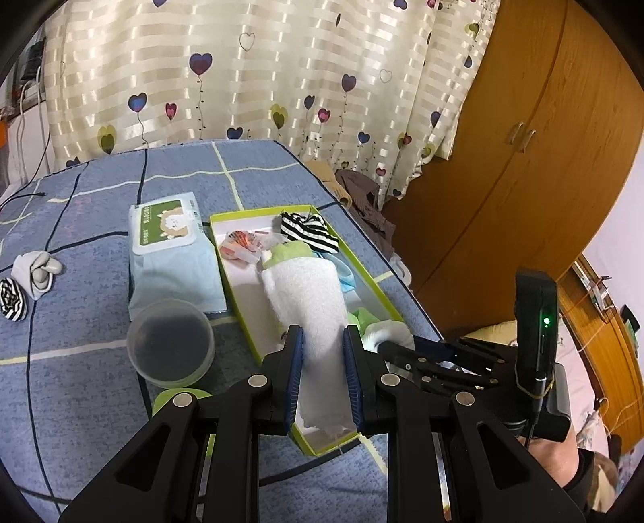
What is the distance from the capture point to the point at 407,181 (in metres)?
0.909

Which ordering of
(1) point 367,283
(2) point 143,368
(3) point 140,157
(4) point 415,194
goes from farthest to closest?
(4) point 415,194 → (3) point 140,157 → (1) point 367,283 → (2) point 143,368

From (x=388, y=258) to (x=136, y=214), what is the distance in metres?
0.792

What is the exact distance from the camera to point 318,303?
0.134 metres

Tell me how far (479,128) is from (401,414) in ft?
3.318

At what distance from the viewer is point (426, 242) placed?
1009 millimetres

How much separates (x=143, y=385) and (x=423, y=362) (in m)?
0.241

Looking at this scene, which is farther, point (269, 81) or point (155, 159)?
point (269, 81)

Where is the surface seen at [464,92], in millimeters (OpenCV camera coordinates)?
(541, -666, 630)

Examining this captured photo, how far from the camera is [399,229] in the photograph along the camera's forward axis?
111.2cm

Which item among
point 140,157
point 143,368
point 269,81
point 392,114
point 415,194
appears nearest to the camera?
point 143,368

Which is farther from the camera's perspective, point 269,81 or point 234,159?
point 269,81

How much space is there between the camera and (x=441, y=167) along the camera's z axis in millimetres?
859

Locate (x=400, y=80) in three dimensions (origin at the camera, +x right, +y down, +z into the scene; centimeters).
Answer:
(26.6, -62.5, 60.8)

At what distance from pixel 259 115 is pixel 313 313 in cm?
66.4

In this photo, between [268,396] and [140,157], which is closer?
[268,396]

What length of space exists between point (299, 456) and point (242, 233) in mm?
238

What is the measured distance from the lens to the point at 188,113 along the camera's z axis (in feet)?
1.593

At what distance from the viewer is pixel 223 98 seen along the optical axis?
1.588ft

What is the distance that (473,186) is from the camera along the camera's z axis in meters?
0.770

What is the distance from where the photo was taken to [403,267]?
93.2 centimetres

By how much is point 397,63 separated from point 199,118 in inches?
24.91

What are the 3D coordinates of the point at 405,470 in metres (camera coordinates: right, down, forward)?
(0.020, 0.048, 0.042)
